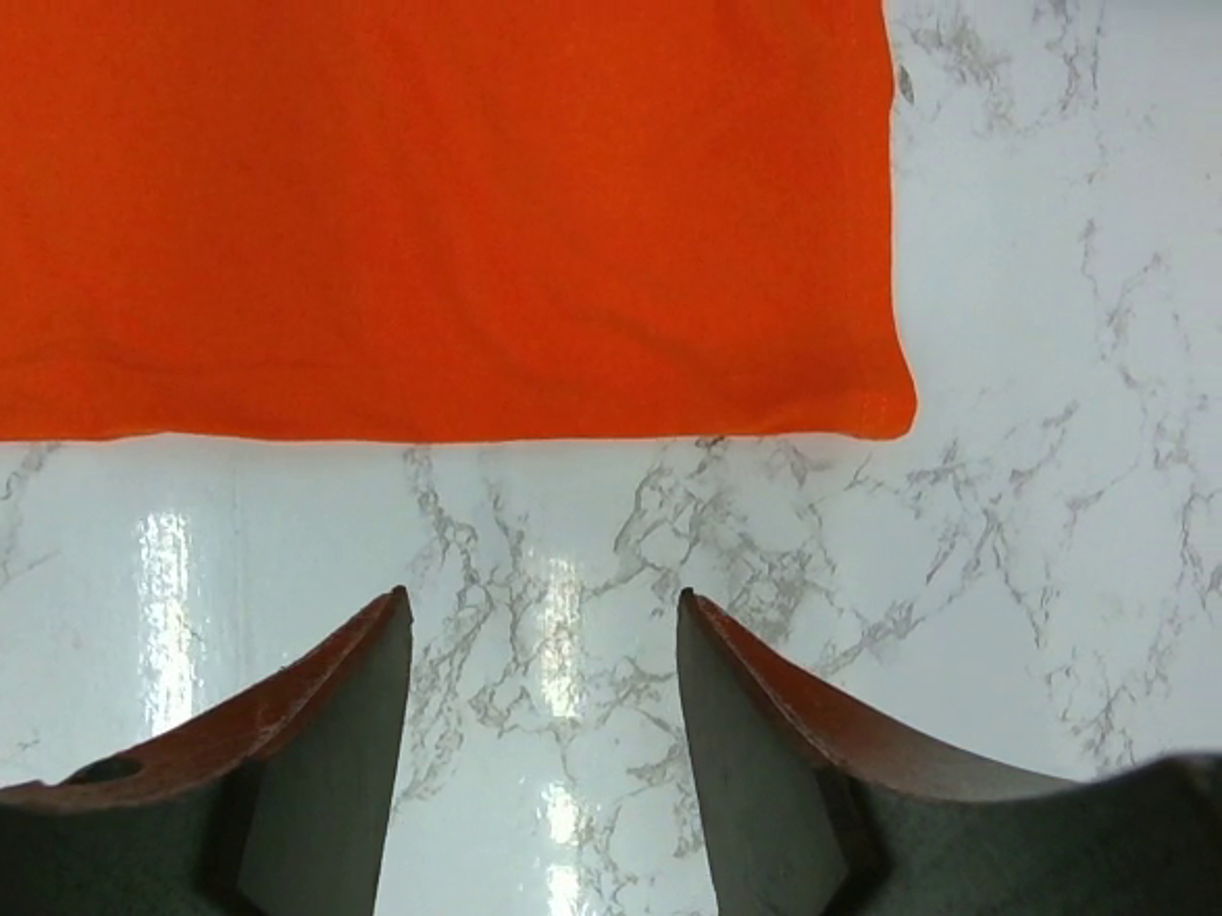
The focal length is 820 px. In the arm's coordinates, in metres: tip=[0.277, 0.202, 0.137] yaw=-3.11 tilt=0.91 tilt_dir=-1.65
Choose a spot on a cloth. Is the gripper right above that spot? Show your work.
Cloth: at (298, 219)
Spot straight below the gripper: (494, 577)
Offset right in the picture: about -0.062 m
Offset up in the picture: about 0.115 m
Picture right, in the arm's axes = (cos(yaw), sin(yaw)) = (cos(-3.11), sin(-3.11)) = (-1.000, -0.032)
Picture up, in the arm's axes = (-sin(yaw), cos(yaw)) = (0.032, -1.000)
Move = offset right * picture right + offset up * picture up = -0.062 * (-1.000, -0.032) + 0.115 * (0.032, -1.000) = (0.066, -0.113) m
Target = tip + move = (0.277, 0.202) + (0.066, -0.113) = (0.343, 0.089) m
Distance to move = sqrt(0.066^2 + (-0.113)^2) = 0.131 m
Lined up (within 0.02 m)? 0.131 >= 0.02, so no
